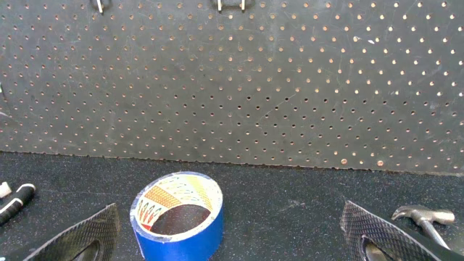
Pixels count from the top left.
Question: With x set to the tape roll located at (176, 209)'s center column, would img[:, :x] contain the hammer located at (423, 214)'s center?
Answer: no

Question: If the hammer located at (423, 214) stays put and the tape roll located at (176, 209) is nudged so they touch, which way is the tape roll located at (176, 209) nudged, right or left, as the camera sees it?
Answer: right

